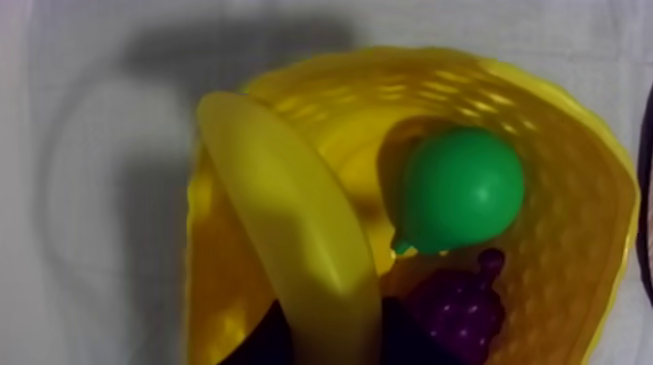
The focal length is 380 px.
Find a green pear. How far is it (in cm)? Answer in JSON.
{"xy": [458, 189], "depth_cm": 18.3}
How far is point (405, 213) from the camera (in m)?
0.21
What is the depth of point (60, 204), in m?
0.28
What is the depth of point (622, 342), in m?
0.26
